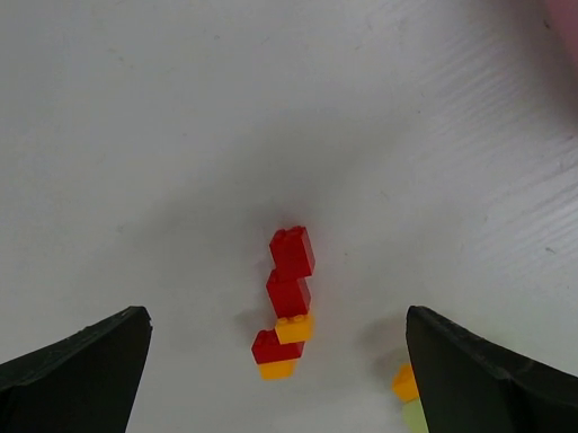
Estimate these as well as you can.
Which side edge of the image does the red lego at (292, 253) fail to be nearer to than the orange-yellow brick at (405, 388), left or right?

Right.

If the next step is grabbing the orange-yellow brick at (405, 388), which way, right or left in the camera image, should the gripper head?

Right.

